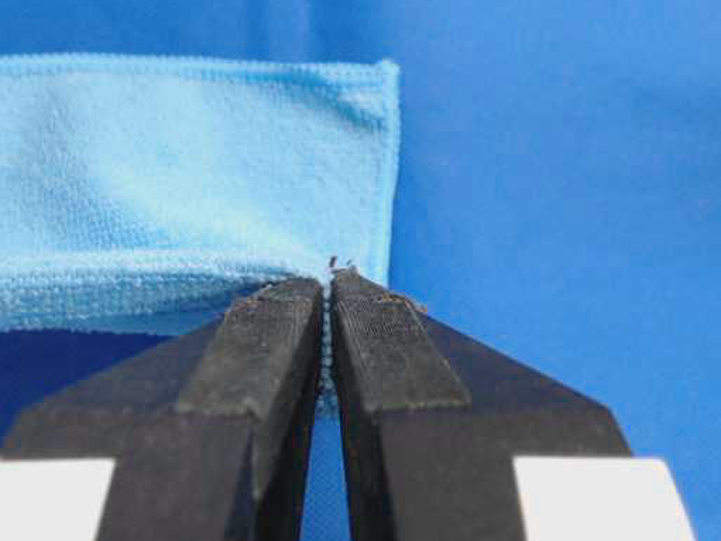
depth from camera for the spot at (263, 122)
A rough figure will do. Reply in plain English. Answer: Roughly 19 centimeters.
Check whether the distance from the camera to the towel at (141, 198) exceeds 10 centimeters. Return a boolean. Answer: true
What margin of depth does the spot at (589, 52) have over the spot at (100, 233)? A rough figure will do. Reply in plain English. Answer: Depth difference is 5 centimeters.
Range to the spot at (518, 260)? A rough figure will do. Reply in plain English. Answer: Maybe 21 centimeters.
distance from the towel at (141, 198) to the spot at (388, 13)? A rough figure will do. Reply in plain English. Answer: Close to 8 centimeters.
What distance is the spot at (610, 119) from the camera at? A rough figure will do. Reply in plain English. Answer: Somewhere near 22 centimeters.
How much distance lies between the spot at (610, 119) and the spot at (100, 233), point to point? A rough figure will do. Reply in plain English. Answer: Close to 12 centimeters.
